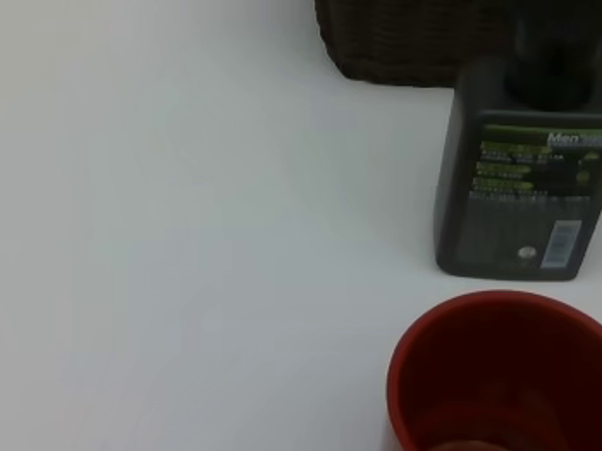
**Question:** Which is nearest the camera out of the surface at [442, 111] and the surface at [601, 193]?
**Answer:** The surface at [601, 193]

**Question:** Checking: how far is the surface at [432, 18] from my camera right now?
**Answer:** 48.3 centimetres

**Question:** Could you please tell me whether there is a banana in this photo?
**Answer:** No, there is no banana in view.

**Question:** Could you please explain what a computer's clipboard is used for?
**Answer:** It temporarily holds copied or cut content so that it can be pasted somewhere else.

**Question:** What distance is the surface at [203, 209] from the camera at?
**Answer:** 47.6 centimetres

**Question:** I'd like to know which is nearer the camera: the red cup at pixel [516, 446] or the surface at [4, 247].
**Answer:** The red cup at pixel [516, 446]

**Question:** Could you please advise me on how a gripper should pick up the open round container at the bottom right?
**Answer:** Grip it gently by its rim or sides and keep it upright, in case there is something inside.

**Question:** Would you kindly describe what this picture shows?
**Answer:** A pale surface holds a red cup at the bottom right, a dark bottle with a printed label behind it, and a dark brown woven-looking item at the top edge.

